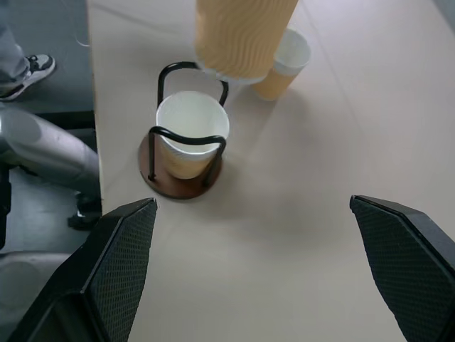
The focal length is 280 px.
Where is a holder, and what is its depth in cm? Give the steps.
Pixel: (168, 185)
Edge pixels: (139, 158), (220, 170)
Apparent size = √((220 − 139)² + (170 − 158)²) = 82 px
Physical size ≈ 10.4 cm
Depth = focal length × physical size ÷ apparent size = 280 × 10.4 ÷ 82 = 35.5 cm
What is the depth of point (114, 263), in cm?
6.8
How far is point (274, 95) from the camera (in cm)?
42.8
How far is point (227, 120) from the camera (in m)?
0.273
